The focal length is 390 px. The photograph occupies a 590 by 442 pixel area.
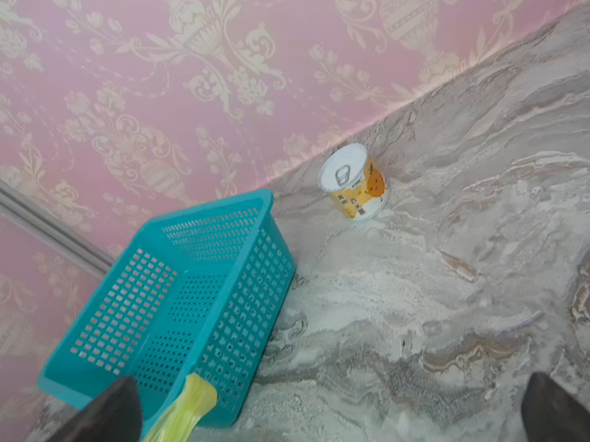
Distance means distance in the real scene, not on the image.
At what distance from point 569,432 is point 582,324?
0.831 feet

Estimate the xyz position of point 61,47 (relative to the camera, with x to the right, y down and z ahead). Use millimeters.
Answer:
(-377, -268, 640)

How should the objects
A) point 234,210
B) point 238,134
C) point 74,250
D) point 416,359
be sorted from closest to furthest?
1. point 416,359
2. point 234,210
3. point 238,134
4. point 74,250

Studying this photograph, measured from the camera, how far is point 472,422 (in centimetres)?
29.2

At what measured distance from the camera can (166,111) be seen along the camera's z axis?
697mm

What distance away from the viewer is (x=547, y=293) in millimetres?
302

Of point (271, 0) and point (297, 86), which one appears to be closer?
point (271, 0)

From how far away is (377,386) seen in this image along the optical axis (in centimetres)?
35.9

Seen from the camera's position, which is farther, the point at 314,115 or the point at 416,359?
the point at 314,115

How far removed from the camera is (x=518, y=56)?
47.9 cm

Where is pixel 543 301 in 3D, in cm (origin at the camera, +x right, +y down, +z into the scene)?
(19.8, 5.9, 30.1)

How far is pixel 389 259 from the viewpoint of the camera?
0.431m

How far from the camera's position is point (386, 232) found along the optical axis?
459mm

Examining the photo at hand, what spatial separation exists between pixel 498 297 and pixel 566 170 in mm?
137

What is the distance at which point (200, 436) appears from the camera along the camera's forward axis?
47.3cm

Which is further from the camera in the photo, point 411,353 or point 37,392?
point 37,392

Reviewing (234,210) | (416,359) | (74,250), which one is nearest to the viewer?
(416,359)

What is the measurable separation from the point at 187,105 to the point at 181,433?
0.522 m

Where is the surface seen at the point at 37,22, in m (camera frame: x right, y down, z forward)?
(-0.401, -0.294, 0.616)

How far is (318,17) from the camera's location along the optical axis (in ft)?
1.779

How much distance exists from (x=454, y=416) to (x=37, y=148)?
847mm

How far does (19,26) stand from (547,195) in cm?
77.5

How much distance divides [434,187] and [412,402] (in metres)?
0.223
